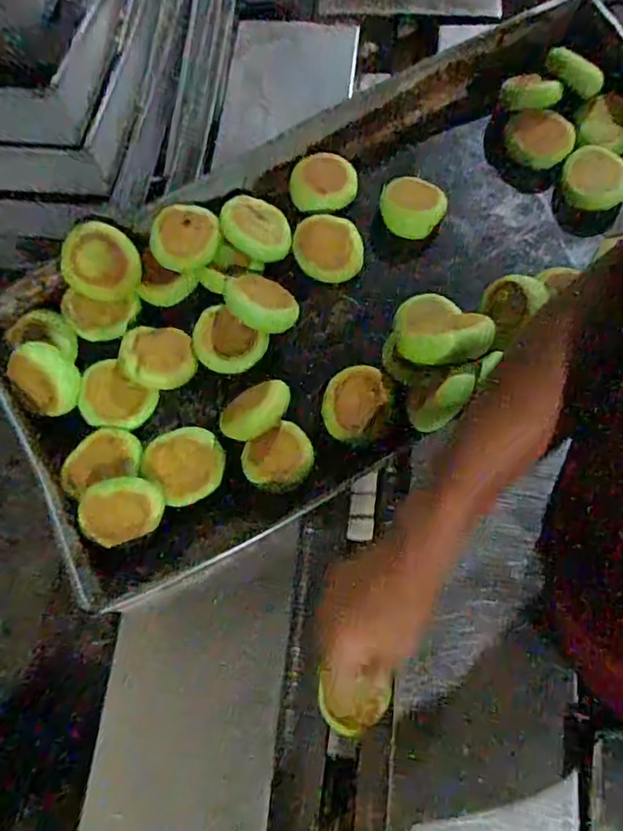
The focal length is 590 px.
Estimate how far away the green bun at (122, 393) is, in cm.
64.3
